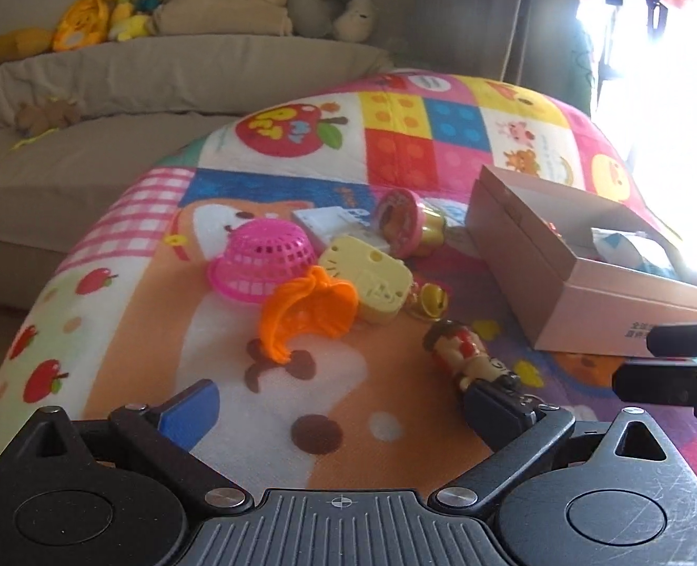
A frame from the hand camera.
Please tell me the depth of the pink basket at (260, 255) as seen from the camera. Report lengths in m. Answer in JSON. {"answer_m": 0.233}
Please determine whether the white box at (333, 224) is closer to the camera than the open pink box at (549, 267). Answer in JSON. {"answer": false}
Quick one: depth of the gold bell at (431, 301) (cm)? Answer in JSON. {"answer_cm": 24.1}
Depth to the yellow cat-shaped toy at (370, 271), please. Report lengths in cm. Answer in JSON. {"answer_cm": 23.2}
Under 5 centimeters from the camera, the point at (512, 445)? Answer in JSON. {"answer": false}
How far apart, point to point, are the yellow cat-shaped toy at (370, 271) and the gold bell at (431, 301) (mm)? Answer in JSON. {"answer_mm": 44}
